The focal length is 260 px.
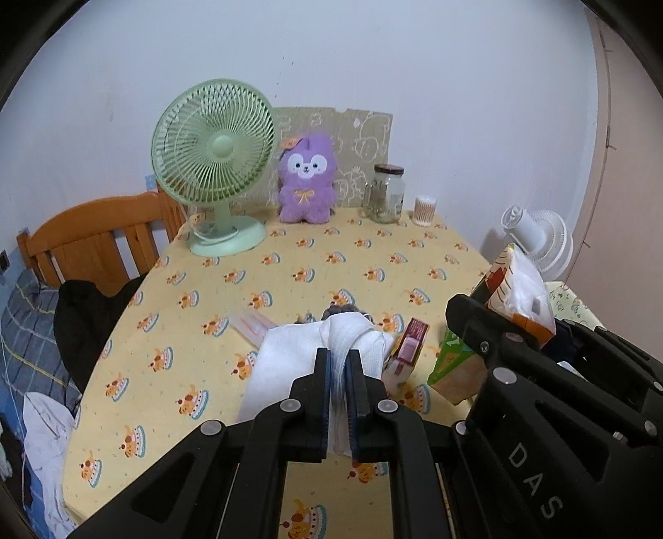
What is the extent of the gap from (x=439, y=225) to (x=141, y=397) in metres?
0.722

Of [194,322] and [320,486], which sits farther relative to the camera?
[194,322]

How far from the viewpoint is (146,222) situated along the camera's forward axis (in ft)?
1.896

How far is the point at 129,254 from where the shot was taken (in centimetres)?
62.2

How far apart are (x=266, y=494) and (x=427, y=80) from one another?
0.800 metres

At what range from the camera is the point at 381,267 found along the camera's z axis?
445mm

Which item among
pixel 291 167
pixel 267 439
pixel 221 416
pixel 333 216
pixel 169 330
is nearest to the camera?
pixel 267 439

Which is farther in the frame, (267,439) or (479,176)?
(479,176)

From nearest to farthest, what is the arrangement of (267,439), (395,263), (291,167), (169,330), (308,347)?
(267,439) < (308,347) < (169,330) < (395,263) < (291,167)

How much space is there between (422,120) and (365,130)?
6.79 inches

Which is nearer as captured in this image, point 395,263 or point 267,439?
point 267,439

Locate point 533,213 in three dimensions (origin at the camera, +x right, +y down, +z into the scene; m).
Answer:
(0.717, -0.275, 0.683)

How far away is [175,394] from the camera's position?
224 mm

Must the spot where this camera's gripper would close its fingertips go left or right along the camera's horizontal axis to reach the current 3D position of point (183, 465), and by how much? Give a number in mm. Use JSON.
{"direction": "left", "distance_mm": 38}

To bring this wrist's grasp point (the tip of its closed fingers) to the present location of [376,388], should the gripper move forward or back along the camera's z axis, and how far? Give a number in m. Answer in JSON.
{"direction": "back", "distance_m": 0.045}

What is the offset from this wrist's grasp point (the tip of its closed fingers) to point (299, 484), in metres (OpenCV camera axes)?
(-0.029, 0.129, 0.037)

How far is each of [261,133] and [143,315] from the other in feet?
1.135

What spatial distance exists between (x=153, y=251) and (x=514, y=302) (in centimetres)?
83.6

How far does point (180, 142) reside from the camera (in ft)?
0.902

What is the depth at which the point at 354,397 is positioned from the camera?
0.077 meters

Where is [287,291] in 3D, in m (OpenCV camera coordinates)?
(-0.070, 0.002, 0.378)

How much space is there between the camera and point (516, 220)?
0.611m

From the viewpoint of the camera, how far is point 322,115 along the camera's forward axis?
1.738 ft

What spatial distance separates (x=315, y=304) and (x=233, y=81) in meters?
0.367

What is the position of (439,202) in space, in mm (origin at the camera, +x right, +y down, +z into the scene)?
(328, -273, 722)

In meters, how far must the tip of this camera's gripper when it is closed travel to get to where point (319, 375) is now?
0.039

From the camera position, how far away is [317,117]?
1.747 ft
